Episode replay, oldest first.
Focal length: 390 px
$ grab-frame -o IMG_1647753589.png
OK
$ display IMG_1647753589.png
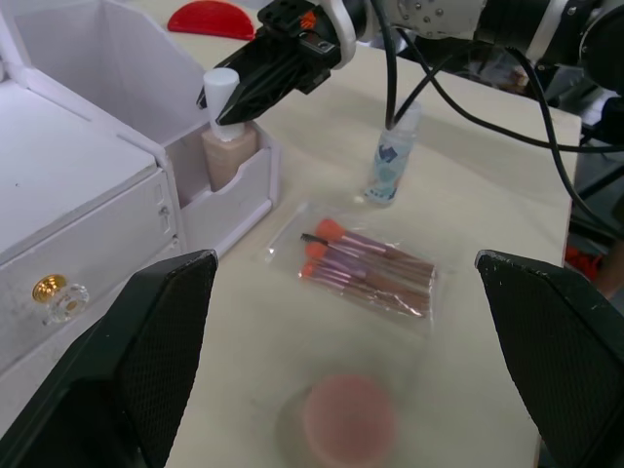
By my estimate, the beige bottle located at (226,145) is 0.286m from the camera.
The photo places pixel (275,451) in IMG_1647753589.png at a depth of 0.219m.
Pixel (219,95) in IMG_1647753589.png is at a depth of 0.263m.
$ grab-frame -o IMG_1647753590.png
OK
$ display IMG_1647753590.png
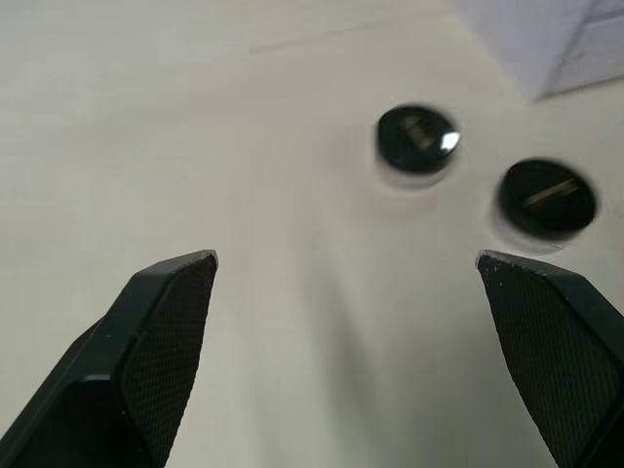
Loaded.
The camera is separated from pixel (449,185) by 0.249m.
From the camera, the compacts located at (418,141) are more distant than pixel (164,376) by 0.173m.
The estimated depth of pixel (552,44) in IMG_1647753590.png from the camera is 0.257m.
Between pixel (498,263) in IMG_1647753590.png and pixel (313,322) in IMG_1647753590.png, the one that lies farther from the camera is pixel (313,322) in IMG_1647753590.png.
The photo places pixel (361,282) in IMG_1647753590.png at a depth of 0.217m.
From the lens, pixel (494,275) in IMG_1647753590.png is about 0.093m away.
